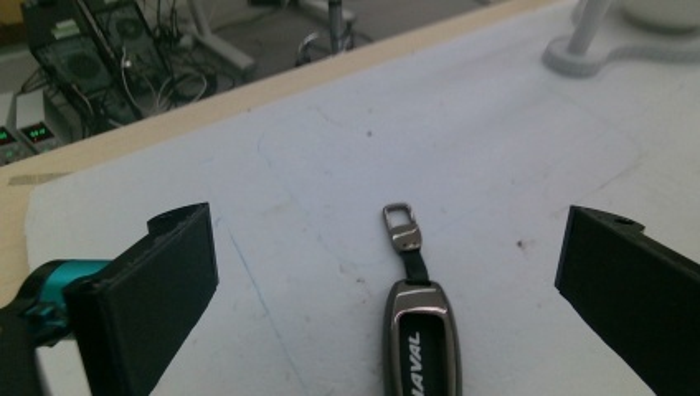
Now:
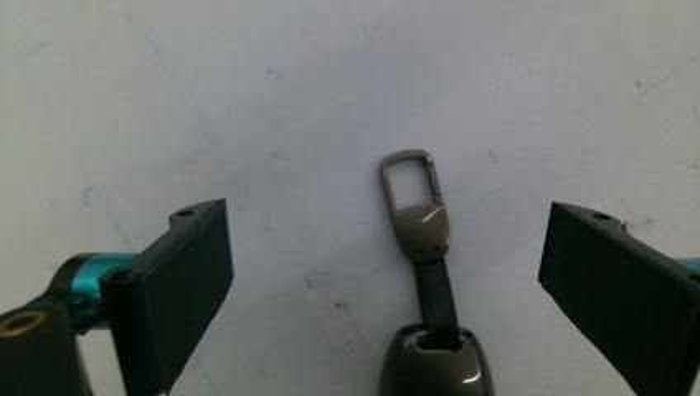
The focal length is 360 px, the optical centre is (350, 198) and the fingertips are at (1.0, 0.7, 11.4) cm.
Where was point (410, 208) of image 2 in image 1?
[400, 225]
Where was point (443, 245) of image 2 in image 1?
[418, 242]
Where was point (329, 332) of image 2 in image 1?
[352, 295]
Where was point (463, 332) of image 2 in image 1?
[432, 281]
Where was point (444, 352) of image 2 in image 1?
[421, 287]
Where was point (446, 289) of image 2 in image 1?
[421, 263]
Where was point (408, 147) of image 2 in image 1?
[398, 201]
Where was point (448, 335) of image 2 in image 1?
[423, 282]
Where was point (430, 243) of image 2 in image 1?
[410, 241]
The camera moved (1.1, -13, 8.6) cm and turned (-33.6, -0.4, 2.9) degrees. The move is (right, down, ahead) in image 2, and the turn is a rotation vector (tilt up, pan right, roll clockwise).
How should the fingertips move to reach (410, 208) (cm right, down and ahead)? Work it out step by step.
Match in image 1: (400, 225)
Lens distortion: small
Without the rotation = (400, 225) rotated by (33.6, 0.4, -2.9) degrees = (406, -7)
Shift in y = -7 − 208 = -215 px
Pixels from centre = -7 − 198 = -205 px
Depth = (focal length × move down − pixels from centre × move ahead) / shift = (360 × (-13) − (-205) × 8.6) / (-215) = (-4680 − (-1763)) / (-215) = -2917 / (-215) = 13.6 cm
Right of the camera = (x − centre x) × depth / focal length = (410 − 350) × 13.6 / 360 = 2.3 cm
Down from the camera = (y − centre y) × depth / focal length = (208 − 198) × 13.6 / 360 = 0.4 cm
From the fingertips = (right, down, depth) − fingertips = (2.3, 0.4, 13.6) − (1.0, 0.7, 11.4) = (1.3, -0.3, 2.2) cm
Between the fingers? no
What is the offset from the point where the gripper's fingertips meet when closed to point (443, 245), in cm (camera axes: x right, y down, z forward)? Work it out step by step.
Match in image 1: (418, 242)
Lens distortion: small
Without the rotation = (418, 242) rotated by (33.6, 0.4, -2.9) degrees = (425, 13)
Shift in y = 13 − 245 = -232 px
Pixels from centre = 13 − 198 = -185 px
Depth = (focal length × move down − pixels from centre × move ahead) / shift = (360 × (-13) − (-185) × 8.6) / (-232) = (-4680 − (-1591)) / (-232) = -3089 / (-232) = 13.3 cm
Right of the camera = (x − centre x) × depth / focal length = (443 − 350) × 13.3 / 360 = 3.4 cm
Down from the camera = (y − centre y) × depth / focal length = (245 − 198) × 13.3 / 360 = 1.7 cm
From the fingertips = (right, down, depth) − fingertips = (3.4, 1.7, 13.3) − (1.0, 0.7, 11.4) = (2.4, 1.0, 1.9) cm
Between the fingers? no
